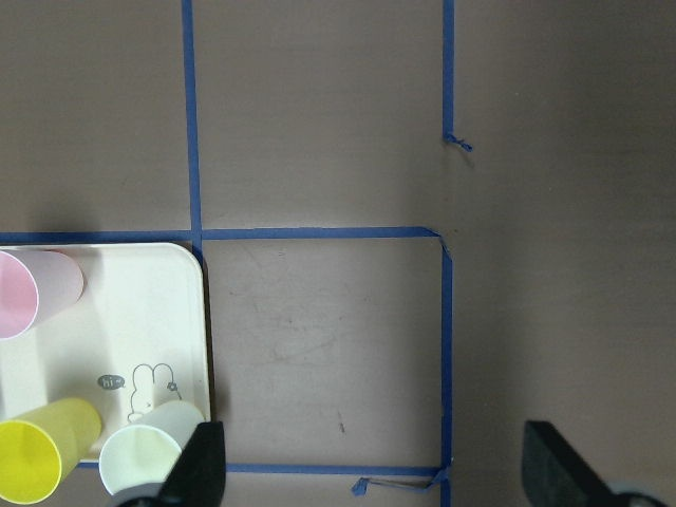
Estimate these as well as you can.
Tell me the distance between the camera and point [501, 376]. Answer in inches. Tell me briefly. Depth: 18.5 inches.
How far away does point [188, 39] sit from the point where this was shot? Answer in inches. Tell me briefly. Depth: 17.9 inches.
Let me know whether point [454, 489] is farther from the camera than 10 inches. yes
